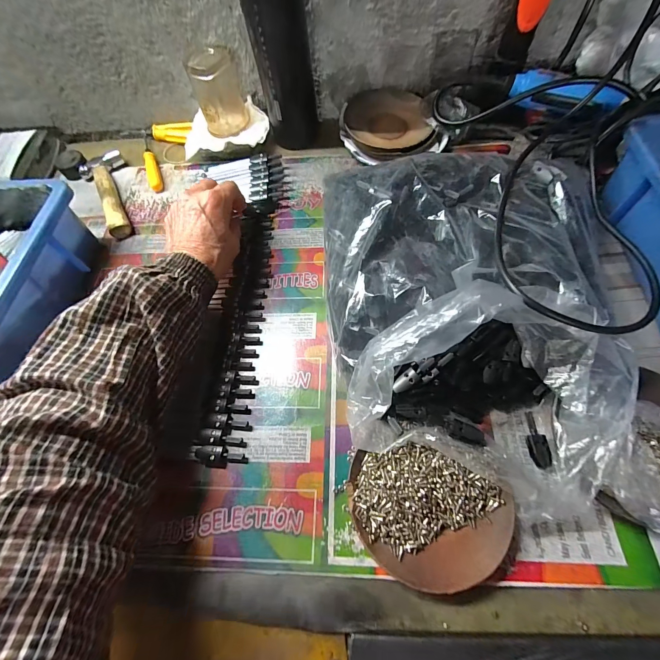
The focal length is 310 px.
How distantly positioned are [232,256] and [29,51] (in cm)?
39.7

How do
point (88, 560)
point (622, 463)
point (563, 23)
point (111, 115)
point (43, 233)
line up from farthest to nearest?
point (111, 115)
point (563, 23)
point (43, 233)
point (622, 463)
point (88, 560)

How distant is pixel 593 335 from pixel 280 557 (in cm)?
28.1

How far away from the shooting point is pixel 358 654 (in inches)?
7.96

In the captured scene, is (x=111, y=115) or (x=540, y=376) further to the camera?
(x=111, y=115)

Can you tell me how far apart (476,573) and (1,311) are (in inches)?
16.69

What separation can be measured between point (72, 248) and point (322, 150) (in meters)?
0.33

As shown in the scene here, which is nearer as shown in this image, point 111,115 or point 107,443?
point 107,443

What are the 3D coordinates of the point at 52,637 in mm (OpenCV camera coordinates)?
(-118, 131, 134)

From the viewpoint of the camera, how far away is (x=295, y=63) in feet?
1.20

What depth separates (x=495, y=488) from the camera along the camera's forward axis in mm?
231

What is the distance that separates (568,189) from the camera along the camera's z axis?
0.29 meters

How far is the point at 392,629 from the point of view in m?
0.21

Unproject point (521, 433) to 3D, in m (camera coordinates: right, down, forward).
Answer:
(0.159, 0.086, 0.260)

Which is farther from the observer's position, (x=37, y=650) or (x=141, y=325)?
(x=141, y=325)

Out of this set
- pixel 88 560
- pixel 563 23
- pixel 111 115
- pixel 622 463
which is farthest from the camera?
pixel 111 115

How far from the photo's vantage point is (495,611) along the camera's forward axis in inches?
8.43

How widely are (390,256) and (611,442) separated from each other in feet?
0.69

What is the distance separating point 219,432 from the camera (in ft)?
0.89

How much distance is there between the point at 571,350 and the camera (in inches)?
9.62

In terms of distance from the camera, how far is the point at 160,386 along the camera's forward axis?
0.24 m

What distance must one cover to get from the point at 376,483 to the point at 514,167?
11.89 inches

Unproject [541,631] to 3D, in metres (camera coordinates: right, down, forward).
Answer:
(0.140, 0.200, 0.208)
